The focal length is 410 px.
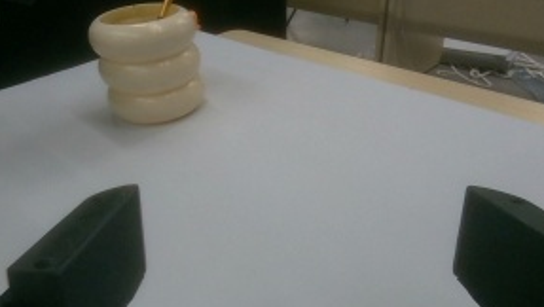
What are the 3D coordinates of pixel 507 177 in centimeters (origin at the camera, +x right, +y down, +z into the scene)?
(18.3, 1.9, 32.3)

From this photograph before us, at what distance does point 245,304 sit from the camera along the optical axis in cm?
23.3

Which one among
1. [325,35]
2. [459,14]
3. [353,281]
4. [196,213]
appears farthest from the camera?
[325,35]

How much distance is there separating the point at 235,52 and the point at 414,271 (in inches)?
16.74

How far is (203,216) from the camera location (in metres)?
0.297

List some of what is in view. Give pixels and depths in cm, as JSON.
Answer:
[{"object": "holder", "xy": [146, 65], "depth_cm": 38.3}]

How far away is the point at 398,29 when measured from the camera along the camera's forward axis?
175.6 centimetres

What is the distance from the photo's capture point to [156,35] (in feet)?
1.224

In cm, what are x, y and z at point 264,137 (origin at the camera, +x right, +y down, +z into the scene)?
(-0.7, -1.5, 38.9)

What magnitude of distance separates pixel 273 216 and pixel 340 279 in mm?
70

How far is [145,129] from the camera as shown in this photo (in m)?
0.411

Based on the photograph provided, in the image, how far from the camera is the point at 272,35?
155.8 cm

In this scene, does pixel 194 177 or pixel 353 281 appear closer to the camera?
pixel 353 281

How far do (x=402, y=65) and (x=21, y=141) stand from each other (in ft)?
5.979

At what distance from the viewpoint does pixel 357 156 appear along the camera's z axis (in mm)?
357

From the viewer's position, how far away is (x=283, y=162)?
35.3 cm

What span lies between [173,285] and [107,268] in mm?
181

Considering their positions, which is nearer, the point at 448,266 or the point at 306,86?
the point at 448,266
